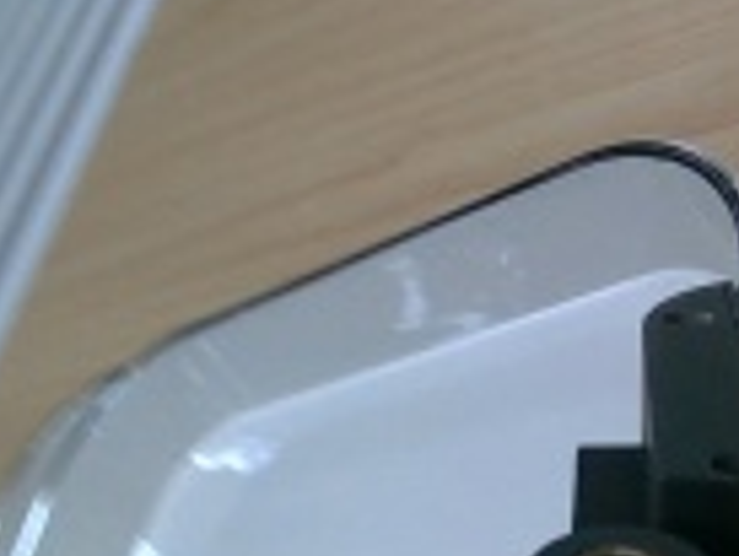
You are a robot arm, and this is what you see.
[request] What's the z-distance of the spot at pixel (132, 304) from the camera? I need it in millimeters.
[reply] 301
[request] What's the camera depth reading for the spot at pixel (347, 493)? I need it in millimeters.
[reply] 199
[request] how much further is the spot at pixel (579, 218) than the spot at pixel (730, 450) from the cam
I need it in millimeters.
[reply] 98
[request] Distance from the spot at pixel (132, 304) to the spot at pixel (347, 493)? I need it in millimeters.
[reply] 118
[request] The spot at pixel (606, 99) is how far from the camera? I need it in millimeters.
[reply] 227
